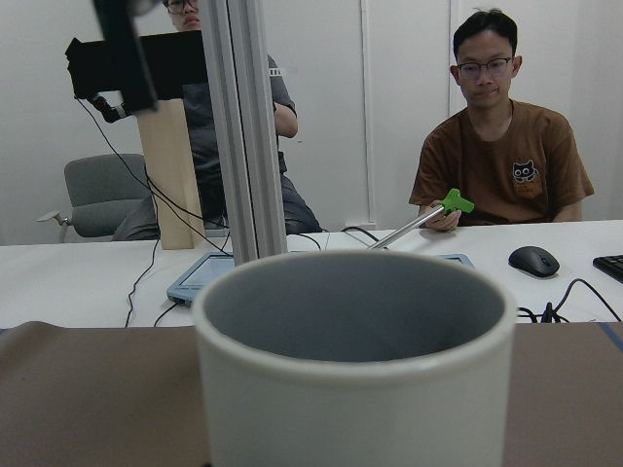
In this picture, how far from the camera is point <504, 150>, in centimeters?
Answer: Point <504, 150> lies at roughly 140.2 cm from the camera.
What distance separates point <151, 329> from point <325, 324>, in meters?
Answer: The 3D distance between point <151, 329> and point <325, 324> comes to 0.519 m.
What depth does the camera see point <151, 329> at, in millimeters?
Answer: In this image, the depth of point <151, 329> is roughly 613 mm.
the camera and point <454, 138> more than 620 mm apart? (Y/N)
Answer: Y
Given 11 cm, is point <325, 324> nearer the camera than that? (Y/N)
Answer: N
